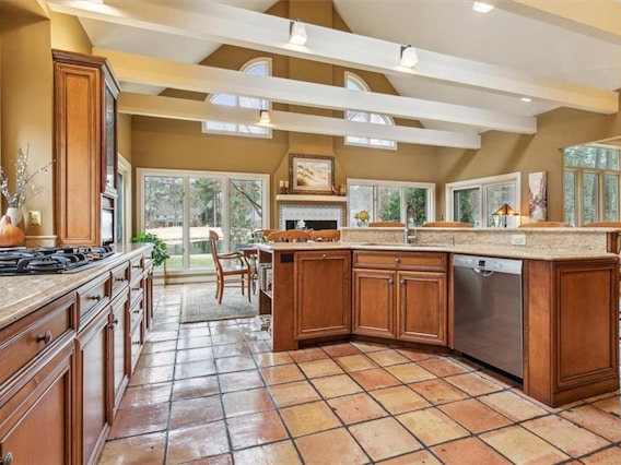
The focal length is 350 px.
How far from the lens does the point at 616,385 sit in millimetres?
2226

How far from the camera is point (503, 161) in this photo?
7.01m

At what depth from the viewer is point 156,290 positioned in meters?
5.92

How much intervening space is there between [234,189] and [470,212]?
535 cm

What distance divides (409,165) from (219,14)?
6.28 metres

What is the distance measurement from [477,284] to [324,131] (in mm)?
4719

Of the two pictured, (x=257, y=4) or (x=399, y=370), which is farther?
(x=257, y=4)

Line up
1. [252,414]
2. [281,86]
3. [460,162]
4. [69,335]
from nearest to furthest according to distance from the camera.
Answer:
[69,335] < [252,414] < [281,86] < [460,162]

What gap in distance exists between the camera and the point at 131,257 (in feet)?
7.43

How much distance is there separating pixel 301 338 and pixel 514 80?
4195 millimetres

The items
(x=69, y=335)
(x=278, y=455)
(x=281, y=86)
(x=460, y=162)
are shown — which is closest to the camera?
(x=69, y=335)

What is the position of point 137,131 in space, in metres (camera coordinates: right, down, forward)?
(-3.18, -1.86, 6.40)

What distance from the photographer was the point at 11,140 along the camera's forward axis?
2433 mm

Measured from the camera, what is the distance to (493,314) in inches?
94.6

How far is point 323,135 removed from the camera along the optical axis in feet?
24.0

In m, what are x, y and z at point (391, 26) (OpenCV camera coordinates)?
(1.51, -3.82, 6.38)

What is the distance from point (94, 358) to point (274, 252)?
5.43 ft

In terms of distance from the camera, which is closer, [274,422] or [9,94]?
[274,422]

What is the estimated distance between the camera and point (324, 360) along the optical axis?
9.11 ft

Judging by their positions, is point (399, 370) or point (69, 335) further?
point (399, 370)

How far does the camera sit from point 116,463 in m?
1.57

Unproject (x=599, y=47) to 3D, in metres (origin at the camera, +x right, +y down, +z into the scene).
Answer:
(3.88, -2.49, 4.59)

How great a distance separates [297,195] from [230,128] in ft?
6.42
